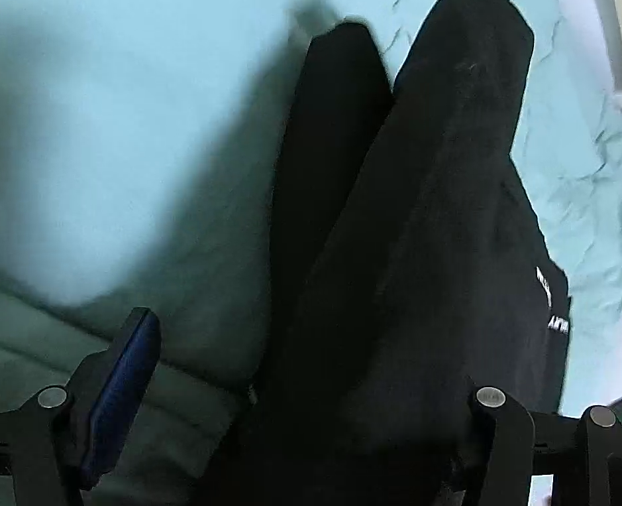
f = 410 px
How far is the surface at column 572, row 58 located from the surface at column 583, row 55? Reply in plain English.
The distance is about 10.8 centimetres.

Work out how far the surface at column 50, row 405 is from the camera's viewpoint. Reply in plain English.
Around 6.8 centimetres.

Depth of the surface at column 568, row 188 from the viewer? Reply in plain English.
Depth: 70.3 centimetres.

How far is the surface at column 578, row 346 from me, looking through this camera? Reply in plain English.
75.9 centimetres.

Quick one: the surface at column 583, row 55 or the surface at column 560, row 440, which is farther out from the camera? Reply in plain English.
It's the surface at column 583, row 55.

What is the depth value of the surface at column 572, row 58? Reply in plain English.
It's 69.2 centimetres away.

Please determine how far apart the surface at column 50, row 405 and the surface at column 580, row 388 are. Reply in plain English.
That's roughly 102.9 centimetres.

